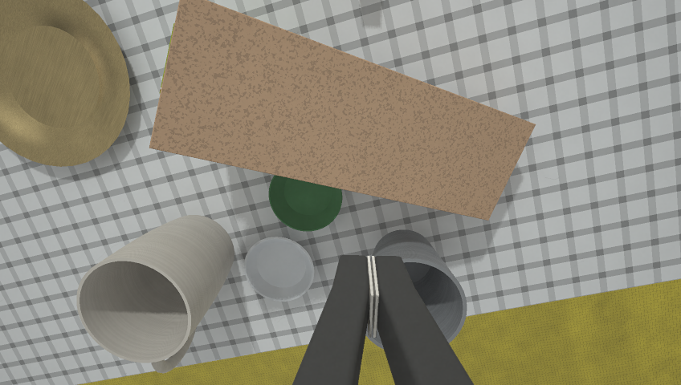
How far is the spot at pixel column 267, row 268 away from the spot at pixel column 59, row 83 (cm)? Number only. 26
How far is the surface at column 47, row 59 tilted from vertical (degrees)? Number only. 90
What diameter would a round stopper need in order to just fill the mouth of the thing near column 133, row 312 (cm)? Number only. 8
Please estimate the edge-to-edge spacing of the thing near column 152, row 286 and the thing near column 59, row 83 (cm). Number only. 9
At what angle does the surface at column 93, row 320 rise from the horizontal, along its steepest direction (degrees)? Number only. 90
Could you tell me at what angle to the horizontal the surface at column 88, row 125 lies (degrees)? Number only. 26
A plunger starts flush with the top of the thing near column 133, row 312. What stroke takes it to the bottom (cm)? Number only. 11
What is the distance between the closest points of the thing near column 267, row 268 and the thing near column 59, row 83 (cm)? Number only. 16
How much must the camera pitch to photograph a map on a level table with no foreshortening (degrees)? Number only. 17
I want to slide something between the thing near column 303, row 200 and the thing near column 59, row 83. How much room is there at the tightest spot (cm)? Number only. 14
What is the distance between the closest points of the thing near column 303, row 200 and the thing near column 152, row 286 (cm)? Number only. 6
